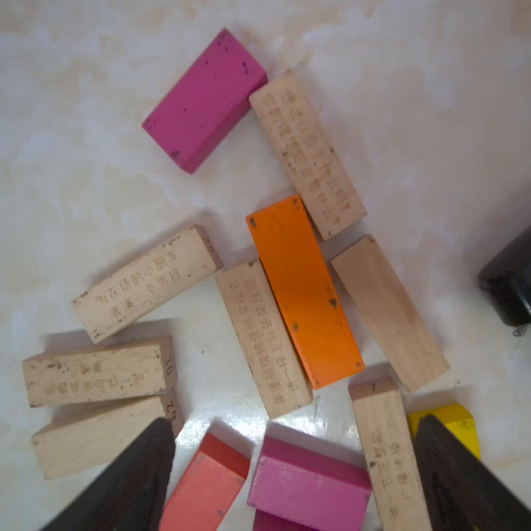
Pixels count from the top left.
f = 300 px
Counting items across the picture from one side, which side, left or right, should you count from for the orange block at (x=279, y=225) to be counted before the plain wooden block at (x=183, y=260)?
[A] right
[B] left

[A]

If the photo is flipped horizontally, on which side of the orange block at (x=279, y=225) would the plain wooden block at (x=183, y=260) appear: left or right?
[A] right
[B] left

[A]

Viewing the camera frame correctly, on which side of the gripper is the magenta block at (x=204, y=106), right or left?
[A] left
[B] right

[A]

